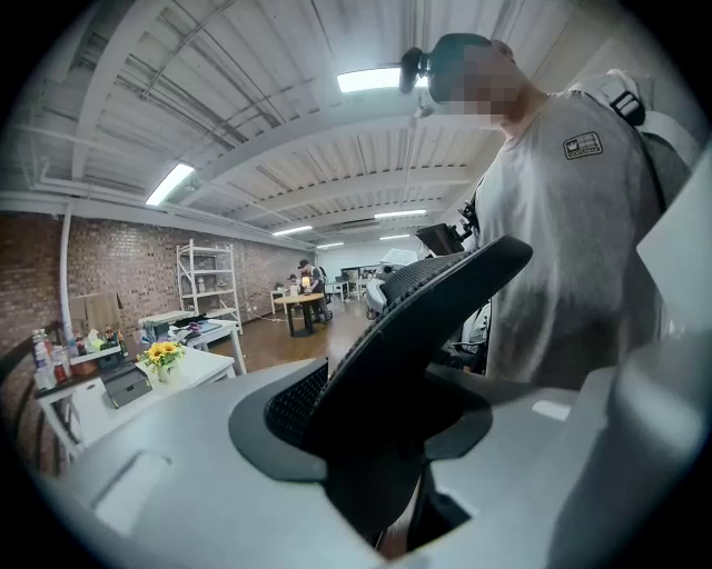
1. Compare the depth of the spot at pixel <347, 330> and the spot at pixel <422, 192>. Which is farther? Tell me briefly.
The spot at pixel <422, 192>.
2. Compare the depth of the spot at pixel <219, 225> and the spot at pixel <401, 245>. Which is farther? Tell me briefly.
The spot at pixel <401, 245>.
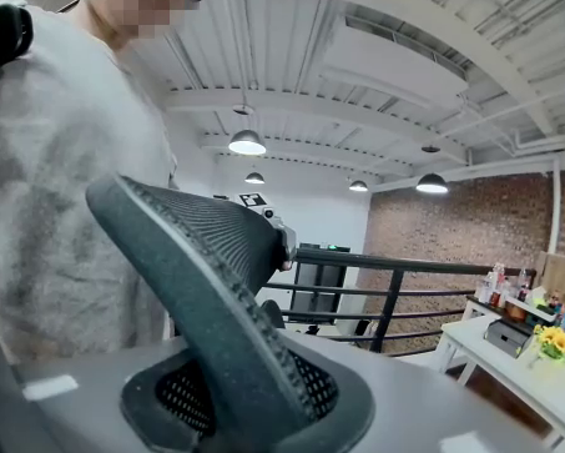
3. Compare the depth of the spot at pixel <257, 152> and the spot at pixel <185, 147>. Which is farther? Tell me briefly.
The spot at pixel <185, 147>.
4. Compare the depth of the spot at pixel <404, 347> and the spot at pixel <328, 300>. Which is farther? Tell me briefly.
The spot at pixel <328, 300>.
